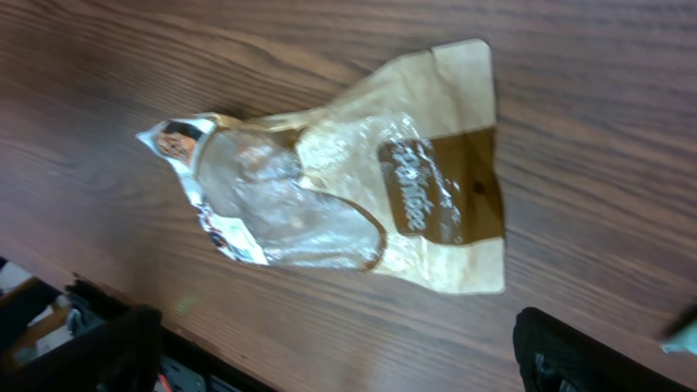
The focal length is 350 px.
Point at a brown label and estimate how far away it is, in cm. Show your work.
Position in the image: (441, 184)
Edges: (388, 197), (497, 184)
Apparent span = √((497 − 388)² + (197 − 184)²) = 110 px
Actual span ≈ 6.2 cm
Distance from the camera = focal length × actual span / apparent span = 350 × 6.2 / 110 = 19.7 cm
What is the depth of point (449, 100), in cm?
18.0
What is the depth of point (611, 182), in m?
0.18
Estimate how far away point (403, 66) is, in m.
0.18
